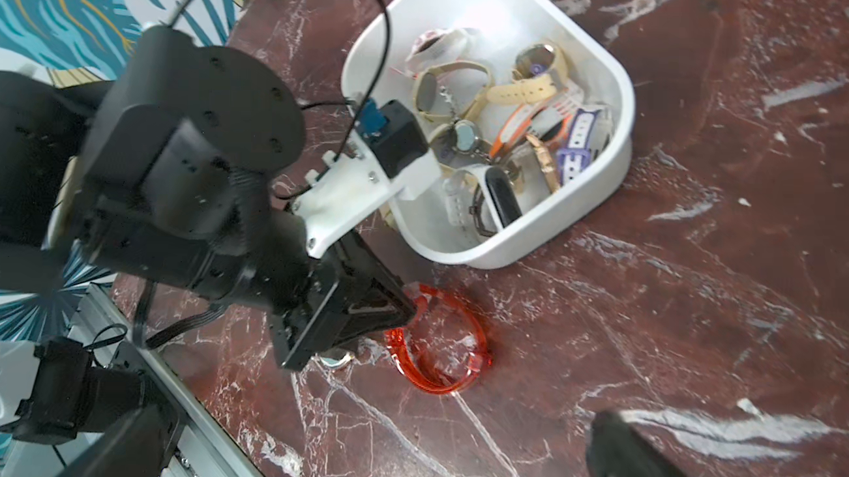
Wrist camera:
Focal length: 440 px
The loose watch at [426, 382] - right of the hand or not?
Yes.
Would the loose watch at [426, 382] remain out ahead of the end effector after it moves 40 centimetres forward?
No.
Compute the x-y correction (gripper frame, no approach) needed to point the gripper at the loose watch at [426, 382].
Right by 4.3 centimetres; down by 17.5 centimetres.
